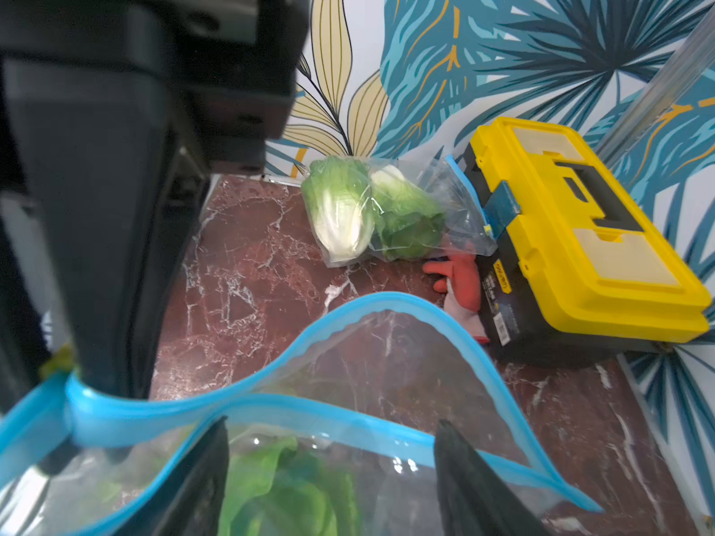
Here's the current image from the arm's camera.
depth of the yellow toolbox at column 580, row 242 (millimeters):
373
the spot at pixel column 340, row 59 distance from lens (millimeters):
513
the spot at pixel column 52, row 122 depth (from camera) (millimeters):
40
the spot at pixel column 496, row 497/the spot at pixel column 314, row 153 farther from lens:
spot at pixel column 314, row 153
